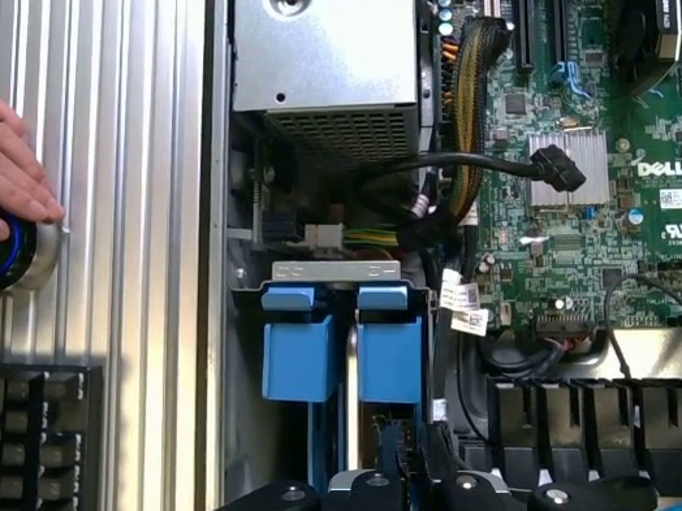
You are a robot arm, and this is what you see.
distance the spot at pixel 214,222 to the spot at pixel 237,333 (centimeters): 4.5
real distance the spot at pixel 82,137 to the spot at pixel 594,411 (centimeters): 37.0
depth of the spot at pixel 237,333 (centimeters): 19.2
